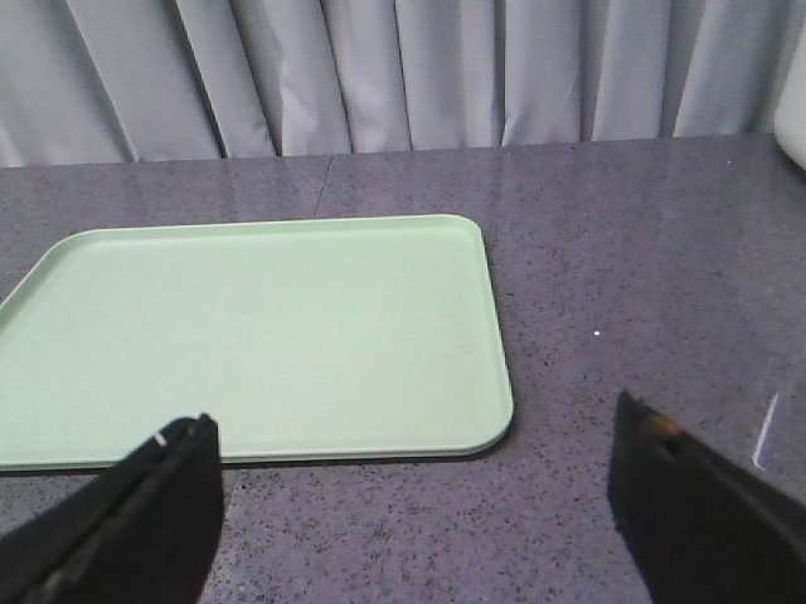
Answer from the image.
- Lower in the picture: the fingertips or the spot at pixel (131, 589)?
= the spot at pixel (131, 589)
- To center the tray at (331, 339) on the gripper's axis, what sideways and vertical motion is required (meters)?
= left 0.053 / down 0.118
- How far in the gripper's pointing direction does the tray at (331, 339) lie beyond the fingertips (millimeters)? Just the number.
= 300
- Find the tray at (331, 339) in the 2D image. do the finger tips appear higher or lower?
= lower
